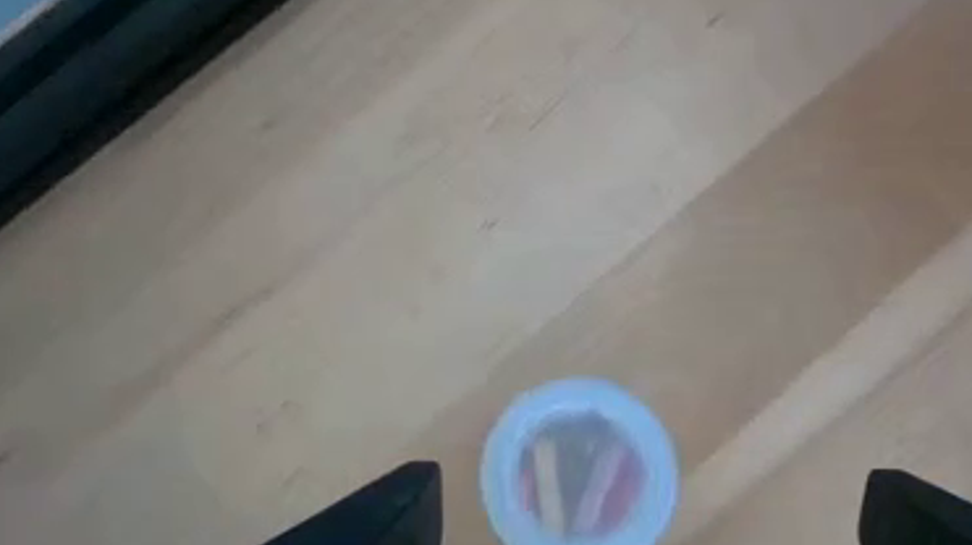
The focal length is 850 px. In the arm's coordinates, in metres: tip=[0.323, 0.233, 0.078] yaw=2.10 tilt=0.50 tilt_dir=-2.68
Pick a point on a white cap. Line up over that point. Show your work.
White cap: at (603, 488)
Spot straight below the gripper: (637, 505)
Gap right in the image: about -0.005 m
Gap up in the image: about 0.003 m
Image right, in the arm's axes = (cos(yaw), sin(yaw)) = (cos(2.10), sin(2.10)) = (-0.505, 0.863)
Image up, in the arm's axes = (-sin(yaw), cos(yaw)) = (-0.863, -0.505)
Move = gap right * image right + gap up * image up = -0.005 * (-0.505, 0.863) + 0.003 * (-0.863, -0.505) = (0.000, -0.006) m
Target = tip + move = (0.323, 0.233) + (0.000, -0.006) = (0.323, 0.227) m
Distance to move = sqrt(0.000^2 + (-0.006)^2) = 0.006 m
Lined up to begin with (within 0.02 m)? 0.006 < 0.02, so yes
